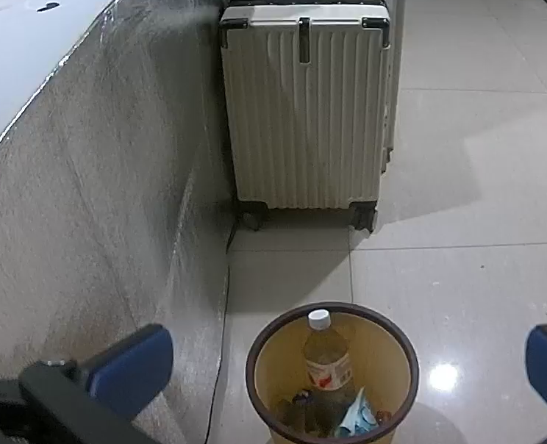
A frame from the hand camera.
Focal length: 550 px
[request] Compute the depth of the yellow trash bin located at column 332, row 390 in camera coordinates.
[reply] approx. 84.6 cm
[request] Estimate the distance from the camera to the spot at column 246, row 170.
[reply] approx. 127.4 cm
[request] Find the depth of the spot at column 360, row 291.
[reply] approx. 121.0 cm
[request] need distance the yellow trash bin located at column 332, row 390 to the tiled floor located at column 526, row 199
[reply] approx. 87.7 cm
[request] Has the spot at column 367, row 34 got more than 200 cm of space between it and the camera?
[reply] no
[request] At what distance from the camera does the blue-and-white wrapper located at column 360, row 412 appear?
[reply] approx. 83.8 cm
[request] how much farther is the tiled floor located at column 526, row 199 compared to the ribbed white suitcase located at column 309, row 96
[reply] approx. 26.3 cm
